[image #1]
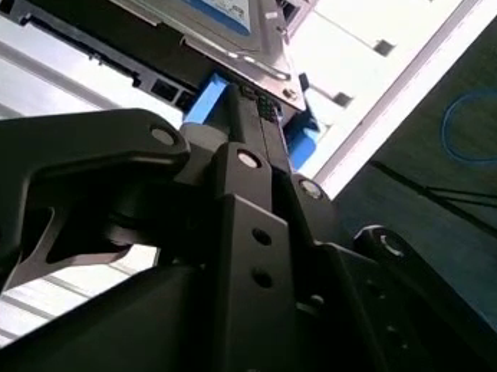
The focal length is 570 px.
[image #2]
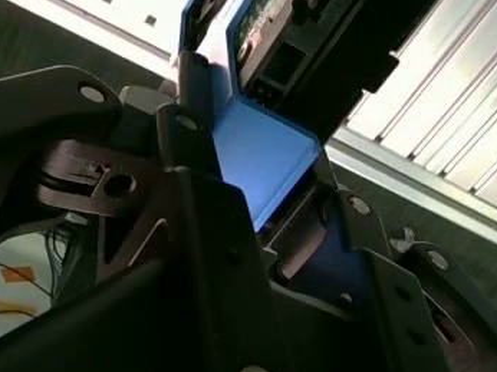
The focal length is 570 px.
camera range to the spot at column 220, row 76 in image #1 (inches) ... 7.2
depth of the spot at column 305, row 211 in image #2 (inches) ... 5.4
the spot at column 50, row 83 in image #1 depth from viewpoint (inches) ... 13.4
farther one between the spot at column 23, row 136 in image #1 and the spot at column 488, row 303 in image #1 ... spot at column 488, row 303 in image #1
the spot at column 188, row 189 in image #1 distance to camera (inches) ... 4.5
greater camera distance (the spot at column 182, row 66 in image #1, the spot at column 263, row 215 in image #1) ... spot at column 182, row 66 in image #1
